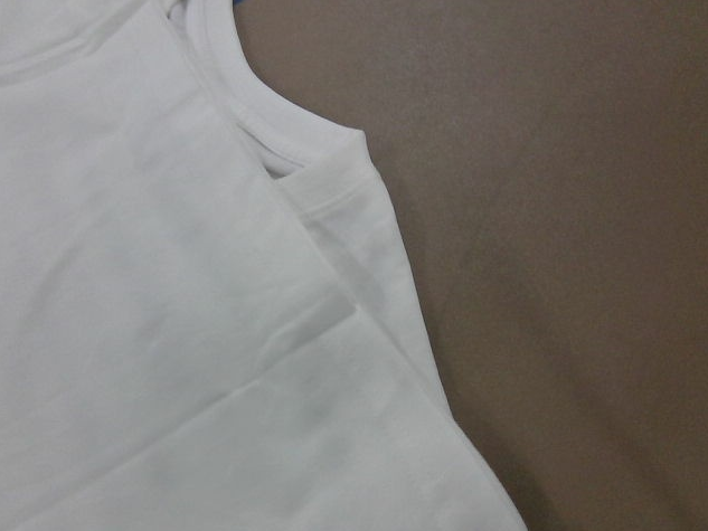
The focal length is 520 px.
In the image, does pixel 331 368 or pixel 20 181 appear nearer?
pixel 331 368

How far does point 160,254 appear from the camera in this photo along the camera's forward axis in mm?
241

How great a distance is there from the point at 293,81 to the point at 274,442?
0.176 metres

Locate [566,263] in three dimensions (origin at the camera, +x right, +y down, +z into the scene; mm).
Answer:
(85, -1, 207)

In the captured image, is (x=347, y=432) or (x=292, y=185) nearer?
(x=347, y=432)

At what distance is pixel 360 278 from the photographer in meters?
0.220

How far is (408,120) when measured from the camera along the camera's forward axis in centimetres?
24.4

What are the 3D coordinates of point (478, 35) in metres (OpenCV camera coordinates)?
(0.061, -0.113, 0.252)

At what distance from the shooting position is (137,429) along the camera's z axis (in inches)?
8.49

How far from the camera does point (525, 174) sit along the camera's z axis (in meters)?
0.223

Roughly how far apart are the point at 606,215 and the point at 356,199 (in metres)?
0.105

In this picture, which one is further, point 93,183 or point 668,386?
point 93,183

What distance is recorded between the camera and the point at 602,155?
0.219m

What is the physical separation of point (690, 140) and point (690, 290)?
6.6 cm

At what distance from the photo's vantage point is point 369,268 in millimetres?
221

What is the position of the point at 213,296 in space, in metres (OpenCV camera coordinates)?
(-0.062, 0.014, 0.227)

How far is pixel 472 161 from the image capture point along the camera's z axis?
0.231 metres

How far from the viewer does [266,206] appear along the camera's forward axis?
0.233 m

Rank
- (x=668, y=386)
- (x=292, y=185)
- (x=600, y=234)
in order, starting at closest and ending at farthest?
(x=668, y=386), (x=600, y=234), (x=292, y=185)

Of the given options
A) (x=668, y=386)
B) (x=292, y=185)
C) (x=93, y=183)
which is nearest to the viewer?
(x=668, y=386)

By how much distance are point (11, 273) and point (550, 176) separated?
259 mm

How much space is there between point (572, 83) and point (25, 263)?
27.5 centimetres

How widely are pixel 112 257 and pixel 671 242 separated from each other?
243 millimetres
